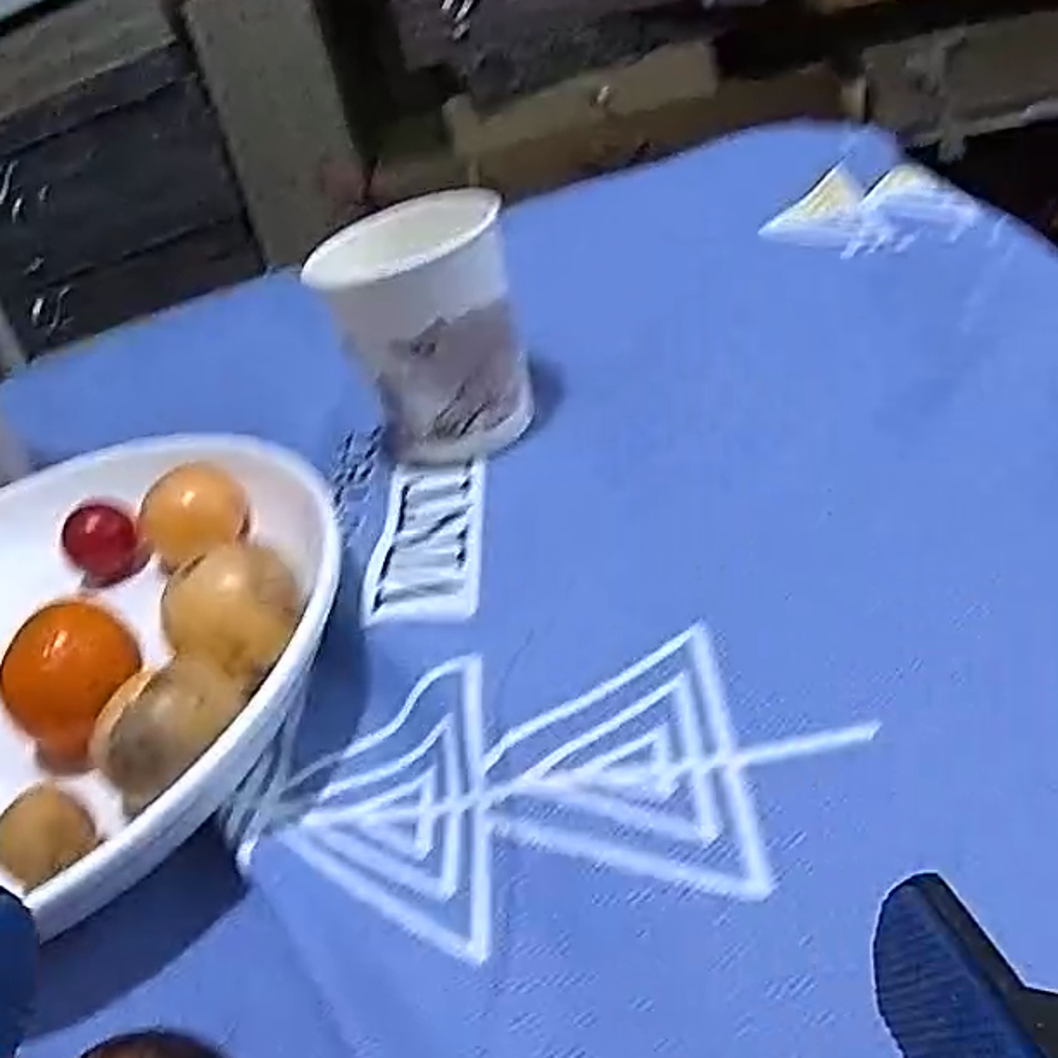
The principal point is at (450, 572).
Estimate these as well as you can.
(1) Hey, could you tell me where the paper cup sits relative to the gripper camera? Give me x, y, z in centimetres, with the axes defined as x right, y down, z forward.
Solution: (-1.6, -10.4, 34.4)
